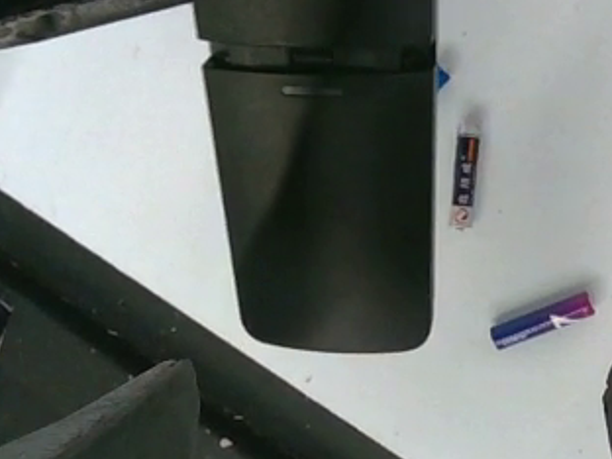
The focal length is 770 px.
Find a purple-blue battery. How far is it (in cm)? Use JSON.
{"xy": [567, 310], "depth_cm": 31.4}
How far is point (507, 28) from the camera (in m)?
0.317
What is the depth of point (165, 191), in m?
0.365
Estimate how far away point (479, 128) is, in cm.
32.3
